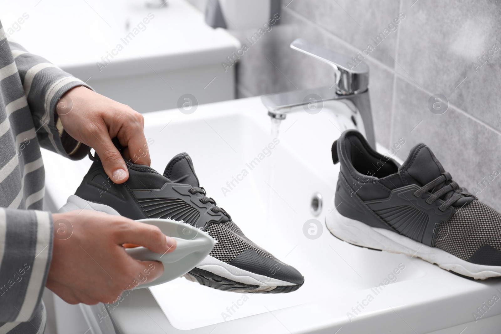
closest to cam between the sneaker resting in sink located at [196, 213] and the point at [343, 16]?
the sneaker resting in sink located at [196, 213]
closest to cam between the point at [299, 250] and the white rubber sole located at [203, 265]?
the white rubber sole located at [203, 265]
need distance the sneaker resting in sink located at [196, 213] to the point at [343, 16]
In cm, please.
I get 50.1 centimetres.
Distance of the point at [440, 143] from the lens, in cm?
97.9 centimetres from the camera.
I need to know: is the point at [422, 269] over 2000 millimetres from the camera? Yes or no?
no
